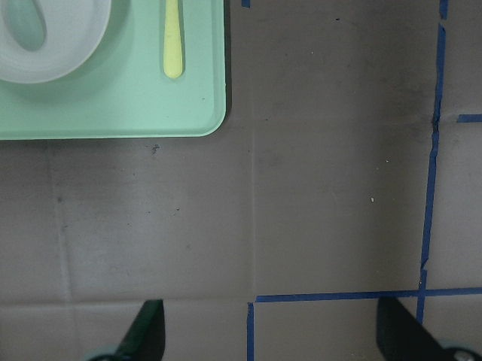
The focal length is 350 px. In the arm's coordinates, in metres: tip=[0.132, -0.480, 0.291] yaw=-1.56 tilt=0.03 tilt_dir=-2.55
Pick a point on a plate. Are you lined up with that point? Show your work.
Plate: at (76, 24)
Going straight down, the gripper lands at: (248, 197)
Error right in the image ≈ -0.198 m
Error up in the image ≈ 0.213 m
Image right, in the arm's axes = (cos(yaw), sin(yaw)) = (cos(-1.56), sin(-1.56)) = (0.011, -1.000)
Image up, in the arm's axes = (-sin(yaw), cos(yaw)) = (1.000, 0.011)
Move = error right · image right + error up · image up = -0.198 · (0.011, -1.000) + 0.213 · (1.000, 0.011) = (0.211, 0.200) m
Target = tip + move = (0.132, -0.480) + (0.211, 0.200) = (0.343, -0.280) m
Length of the move = √(0.211² + 0.200²) = 0.291 m
Lined up (within 0.02 m)? 0.291 ≥ 0.02, so no
